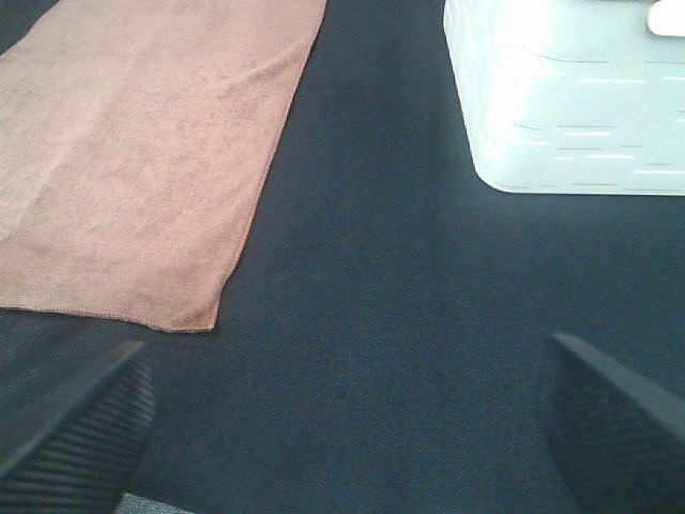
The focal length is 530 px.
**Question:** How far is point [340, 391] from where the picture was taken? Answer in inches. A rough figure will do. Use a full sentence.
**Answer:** The z-distance from the camera to point [340, 391] is 14 in.

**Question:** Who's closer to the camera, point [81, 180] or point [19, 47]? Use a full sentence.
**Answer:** Out of point [81, 180] and point [19, 47], closest to the camera is point [81, 180].

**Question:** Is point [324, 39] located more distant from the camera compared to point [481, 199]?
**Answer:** Yep.

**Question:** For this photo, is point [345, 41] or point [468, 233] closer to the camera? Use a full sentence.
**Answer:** Measured from the camera, the closer of point [345, 41] and point [468, 233] is point [468, 233].

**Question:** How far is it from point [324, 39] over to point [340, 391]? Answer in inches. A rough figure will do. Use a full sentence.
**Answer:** Measured in 3D, the distance from point [324, 39] to point [340, 391] is 17 in.

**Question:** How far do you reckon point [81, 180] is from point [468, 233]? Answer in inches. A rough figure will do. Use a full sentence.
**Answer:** The distance of point [81, 180] from point [468, 233] is about 13 in.

